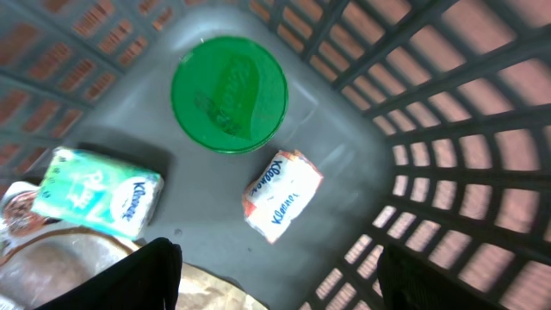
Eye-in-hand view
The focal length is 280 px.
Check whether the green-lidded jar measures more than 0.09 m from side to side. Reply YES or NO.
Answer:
NO
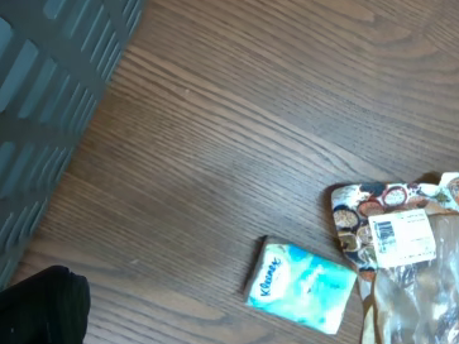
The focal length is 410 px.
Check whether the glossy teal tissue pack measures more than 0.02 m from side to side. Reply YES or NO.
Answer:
YES
